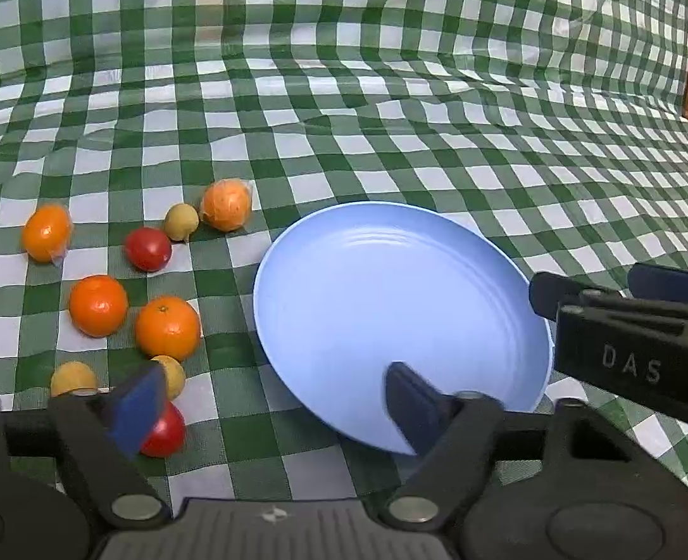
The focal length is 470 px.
Straight-line distance, pixel [419, 488] to pixel [356, 42], in mm? Tell me briefly. Answer: Best guess: 620 mm.
Measure pixel [247, 509] to pixel [76, 66], straight line. I need it in mm. Tell me briefly. Answer: Somewhere around 573 mm.
Is pixel [356, 42] more remote from the camera than pixel [133, 205]? Return a boolean. Answer: True
How much distance separates the camera from pixel [542, 167], in mm? Tell me briefly. Answer: 499 mm.
In this picture, how far from the camera is pixel [76, 66], in mm? Tell me briefly. Answer: About 454 mm.
